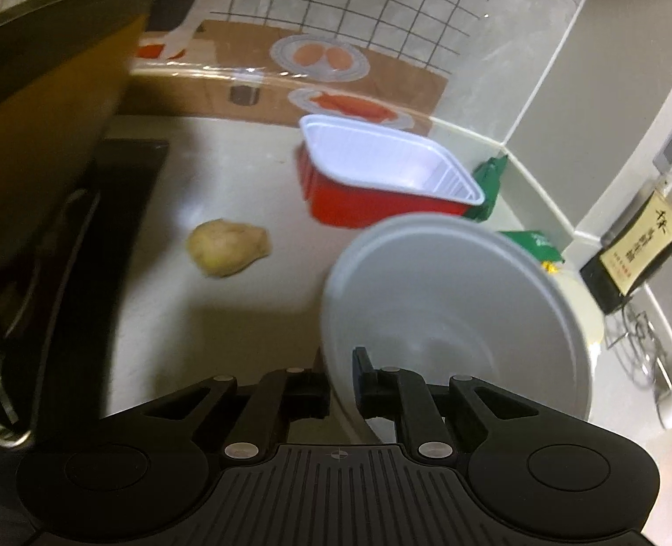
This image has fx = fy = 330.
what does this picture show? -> a robot gripper over a kitchen counter with a large pale bowl, a red and white container and a lumpy root vegetable on it.
The white plastic bowl at (460,311) or the point at (264,449): which one is nearer the camera? -> The closer one is the point at (264,449).
What's the camera depth reading for the point at (359,35)? Report lengths in millimeters. -> Close to 309 mm.
200 mm — is the point at (226,160) closer than that to the camera? Write 1 for yes and 0 for no. -> 0
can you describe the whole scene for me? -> a black gripper is reaching over a light kitchen counter, with a big pale bowl right in front of it. behind the bowl there's a red container with a white inside, and a lumpy yellowish-brown thing that looks like a potato or ginger sits to the left. a dark stove edge is on the left, a labelled bottle is on the right, and the back wall has tiles and a strip with food pictures.
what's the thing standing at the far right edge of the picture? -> it's a dark bottle with a cream label that has dark writing on it.
how far past the point at (418,335) is the point at (414,120), depth-wise
Report lengths in millimeters. -> Something like 203 mm.
